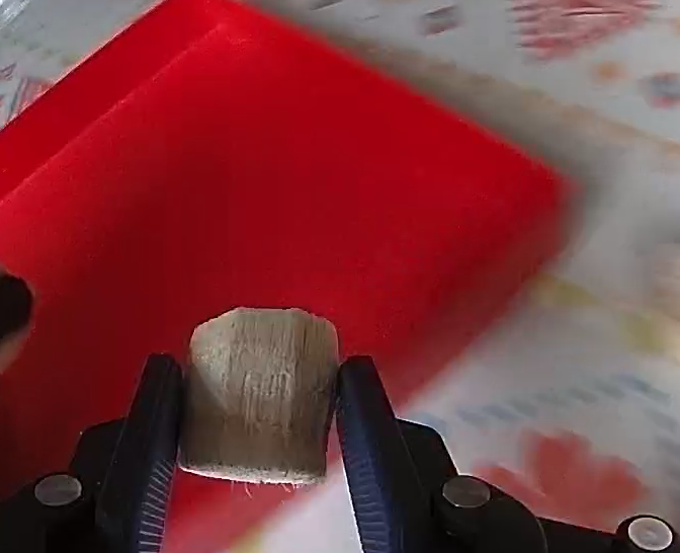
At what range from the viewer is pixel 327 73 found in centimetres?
25.4

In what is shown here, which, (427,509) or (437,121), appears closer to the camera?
(427,509)

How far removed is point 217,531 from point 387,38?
0.715ft

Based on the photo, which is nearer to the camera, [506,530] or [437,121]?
[506,530]

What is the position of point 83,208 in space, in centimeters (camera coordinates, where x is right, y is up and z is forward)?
(-11.6, 3.0, 26.5)

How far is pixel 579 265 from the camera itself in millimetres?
188

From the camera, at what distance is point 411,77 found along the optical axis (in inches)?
9.98

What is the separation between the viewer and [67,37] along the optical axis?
0.375 m

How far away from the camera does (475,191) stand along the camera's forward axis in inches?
8.26

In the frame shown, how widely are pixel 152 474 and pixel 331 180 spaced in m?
0.164

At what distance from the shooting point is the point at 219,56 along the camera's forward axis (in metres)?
0.295

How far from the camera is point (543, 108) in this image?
224mm

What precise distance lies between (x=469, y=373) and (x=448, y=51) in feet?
0.482

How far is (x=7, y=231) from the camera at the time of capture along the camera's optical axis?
27.2 centimetres

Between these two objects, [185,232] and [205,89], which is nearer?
[185,232]

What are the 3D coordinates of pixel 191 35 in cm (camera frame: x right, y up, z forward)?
(-7.7, 12.8, 30.7)

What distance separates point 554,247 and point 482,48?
107mm

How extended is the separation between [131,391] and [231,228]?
7.2cm

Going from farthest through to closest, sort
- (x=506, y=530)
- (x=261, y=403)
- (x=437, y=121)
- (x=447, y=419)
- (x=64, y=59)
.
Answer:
(x=64, y=59), (x=437, y=121), (x=447, y=419), (x=261, y=403), (x=506, y=530)

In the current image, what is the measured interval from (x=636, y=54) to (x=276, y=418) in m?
0.212

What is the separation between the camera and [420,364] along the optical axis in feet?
0.528

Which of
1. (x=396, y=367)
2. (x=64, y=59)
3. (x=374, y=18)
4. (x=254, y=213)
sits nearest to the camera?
(x=396, y=367)

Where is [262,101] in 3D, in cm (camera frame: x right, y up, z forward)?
(-3.4, 7.7, 26.7)
